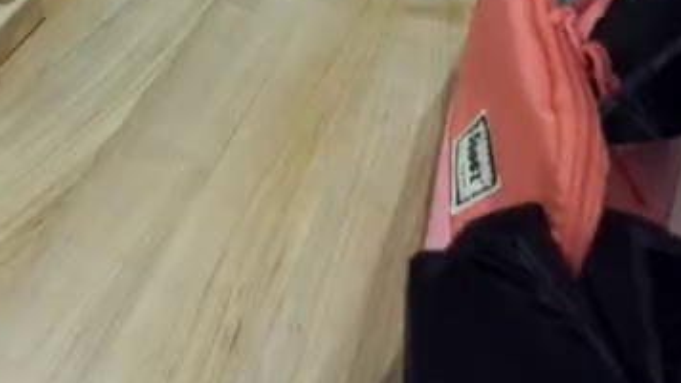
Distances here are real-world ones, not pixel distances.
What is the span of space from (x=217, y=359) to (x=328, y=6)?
0.653 feet

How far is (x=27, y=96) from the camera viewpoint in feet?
0.999

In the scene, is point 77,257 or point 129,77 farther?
point 129,77

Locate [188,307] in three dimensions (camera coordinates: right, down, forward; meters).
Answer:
(-0.051, 0.039, 0.244)

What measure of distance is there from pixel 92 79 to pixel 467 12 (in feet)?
0.621

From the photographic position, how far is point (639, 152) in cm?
22.4

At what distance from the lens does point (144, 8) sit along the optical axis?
349mm

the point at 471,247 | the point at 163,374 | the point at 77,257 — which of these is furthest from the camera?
the point at 77,257

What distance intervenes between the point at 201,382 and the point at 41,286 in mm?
67

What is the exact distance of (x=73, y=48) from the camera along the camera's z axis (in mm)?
325

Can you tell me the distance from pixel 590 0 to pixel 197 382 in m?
0.179

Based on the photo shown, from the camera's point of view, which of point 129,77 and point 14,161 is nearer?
point 14,161

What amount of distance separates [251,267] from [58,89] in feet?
0.411

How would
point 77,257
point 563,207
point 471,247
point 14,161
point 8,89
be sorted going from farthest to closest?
point 8,89, point 14,161, point 77,257, point 563,207, point 471,247

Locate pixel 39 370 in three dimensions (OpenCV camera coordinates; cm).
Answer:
(-9.4, 5.6, 22.7)

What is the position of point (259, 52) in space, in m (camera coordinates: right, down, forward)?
(-0.038, -0.066, 0.333)

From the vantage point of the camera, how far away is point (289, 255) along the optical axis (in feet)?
0.853

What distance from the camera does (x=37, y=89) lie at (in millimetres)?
307

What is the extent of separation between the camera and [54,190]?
0.273 metres

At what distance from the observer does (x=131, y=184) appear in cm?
27.7

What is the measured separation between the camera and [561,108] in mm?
197

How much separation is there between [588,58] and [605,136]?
25 millimetres

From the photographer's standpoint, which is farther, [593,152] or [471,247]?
[593,152]
